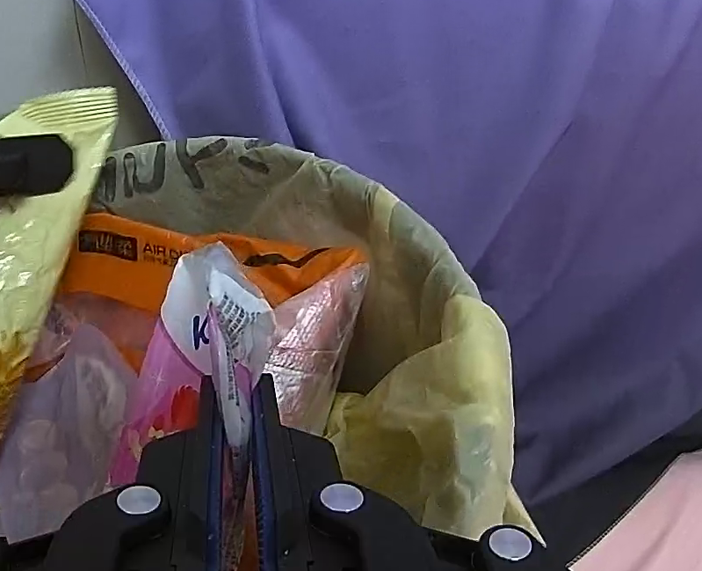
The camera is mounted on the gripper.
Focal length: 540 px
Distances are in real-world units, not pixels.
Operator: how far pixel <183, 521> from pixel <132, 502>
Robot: 8 mm
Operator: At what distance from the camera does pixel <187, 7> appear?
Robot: 230 mm
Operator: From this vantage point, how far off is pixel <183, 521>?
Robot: 73 mm
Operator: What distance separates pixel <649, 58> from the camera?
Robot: 247 mm
